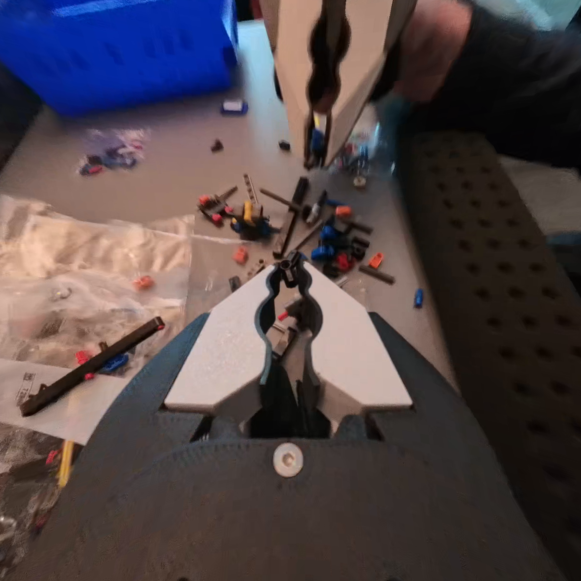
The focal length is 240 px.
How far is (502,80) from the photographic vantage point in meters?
0.225

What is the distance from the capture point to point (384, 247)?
228 millimetres

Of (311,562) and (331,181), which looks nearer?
(311,562)

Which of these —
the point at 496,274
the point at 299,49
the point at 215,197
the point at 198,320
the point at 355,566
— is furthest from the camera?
the point at 215,197

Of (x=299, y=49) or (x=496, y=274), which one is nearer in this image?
(x=299, y=49)

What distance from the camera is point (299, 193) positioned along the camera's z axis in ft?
0.836

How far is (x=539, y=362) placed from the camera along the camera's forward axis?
0.157 metres

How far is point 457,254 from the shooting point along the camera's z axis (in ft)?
0.635

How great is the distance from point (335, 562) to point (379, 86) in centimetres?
22.4

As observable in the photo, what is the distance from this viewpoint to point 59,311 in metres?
0.206

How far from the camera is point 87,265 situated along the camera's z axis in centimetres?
20.6

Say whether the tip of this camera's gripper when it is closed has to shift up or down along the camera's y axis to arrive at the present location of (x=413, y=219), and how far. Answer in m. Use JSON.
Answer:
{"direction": "up", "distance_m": 0.050}

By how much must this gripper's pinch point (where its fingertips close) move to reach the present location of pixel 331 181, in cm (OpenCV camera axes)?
(4.5, -10.5, 11.7)

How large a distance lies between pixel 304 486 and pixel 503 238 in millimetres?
240

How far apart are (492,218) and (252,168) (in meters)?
0.245

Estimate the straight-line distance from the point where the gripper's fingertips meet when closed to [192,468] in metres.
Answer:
0.117

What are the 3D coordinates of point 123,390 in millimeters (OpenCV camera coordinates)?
(-46, 28, 67)

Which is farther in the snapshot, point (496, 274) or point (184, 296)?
point (184, 296)

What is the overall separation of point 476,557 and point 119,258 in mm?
262

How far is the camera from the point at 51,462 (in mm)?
153

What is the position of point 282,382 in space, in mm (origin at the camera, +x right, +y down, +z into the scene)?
(-6, 69, 182)

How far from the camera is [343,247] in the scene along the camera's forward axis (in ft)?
0.711

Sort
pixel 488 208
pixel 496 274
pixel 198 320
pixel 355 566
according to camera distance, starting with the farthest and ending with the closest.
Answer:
pixel 488 208, pixel 496 274, pixel 198 320, pixel 355 566

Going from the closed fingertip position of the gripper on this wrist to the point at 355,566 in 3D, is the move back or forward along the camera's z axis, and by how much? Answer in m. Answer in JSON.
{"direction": "back", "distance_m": 0.114}

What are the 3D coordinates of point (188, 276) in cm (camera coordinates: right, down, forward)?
(-9.7, -1.3, 23.3)

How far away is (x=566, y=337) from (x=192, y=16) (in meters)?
0.477

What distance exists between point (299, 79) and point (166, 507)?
18.6cm
